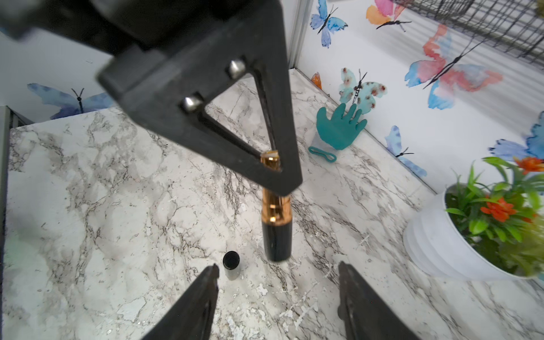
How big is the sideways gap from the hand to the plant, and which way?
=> right by 10.6in
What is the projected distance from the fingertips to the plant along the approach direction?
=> 4.7in
